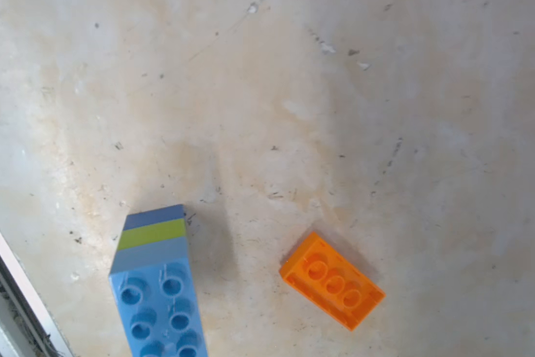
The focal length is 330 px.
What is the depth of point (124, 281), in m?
0.132
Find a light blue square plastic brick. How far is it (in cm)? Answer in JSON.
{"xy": [151, 273], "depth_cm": 13.3}
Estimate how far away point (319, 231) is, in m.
0.201
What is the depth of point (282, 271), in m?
0.195
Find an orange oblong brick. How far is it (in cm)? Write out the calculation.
Pixel: (316, 271)
Edge pixels: (314, 303), (349, 262)
Size in the image = sqrt((349 - 314)^2 + (303 - 262)^2) = 54 px
True size: about 3.2 cm
Distance = focal length * true size / size in the image = 330 * 3.2 / 54 = 19.6 cm
